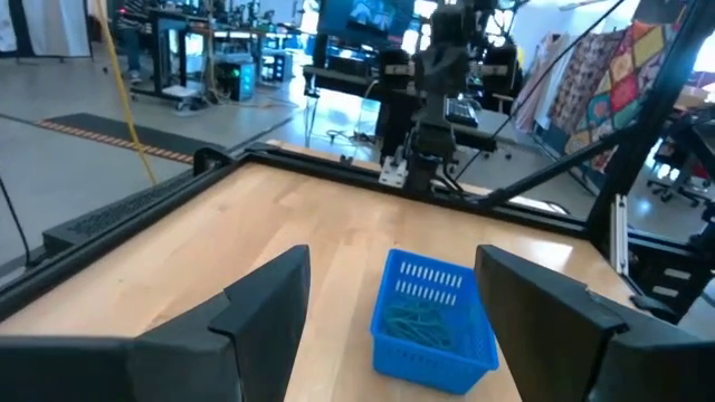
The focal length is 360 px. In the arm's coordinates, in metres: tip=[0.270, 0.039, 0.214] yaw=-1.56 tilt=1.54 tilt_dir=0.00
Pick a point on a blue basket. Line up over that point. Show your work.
Blue basket: pixel (434, 324)
Going straight down, the gripper lands: below the image
Error right in the image ≈ 0.106 m
Error up in the image ≈ 0.226 m
Image right, in the arm's axes = (cos(yaw), sin(yaw)) = (cos(-1.56), sin(-1.56)) = (0.011, -1.000)
Image up, in the arm's axes = (-sin(yaw), cos(yaw)) = (1.000, 0.011)
Move = error right * image right + error up * image up = 0.106 * (0.011, -1.000) + 0.226 * (1.000, 0.011) = (0.227, -0.104) m
Target = tip + move = (0.270, 0.039) + (0.227, -0.104) = (0.497, -0.065) m
Distance to move = sqrt(0.227^2 + (-0.104)^2) = 0.250 m
Lined up before the move (within 0.02 m)? 0.250 >= 0.02, so no
